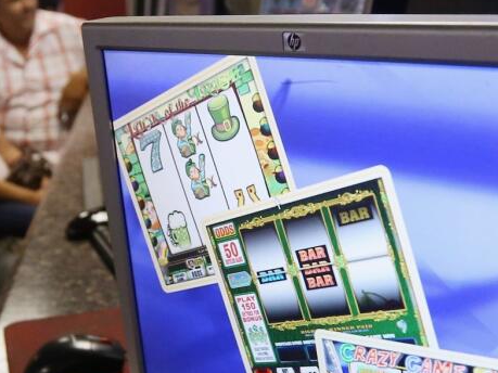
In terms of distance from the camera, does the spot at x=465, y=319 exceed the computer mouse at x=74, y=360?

no

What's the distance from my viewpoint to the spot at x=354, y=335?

roughly 57.3 cm

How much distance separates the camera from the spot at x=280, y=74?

roughly 56.1 cm

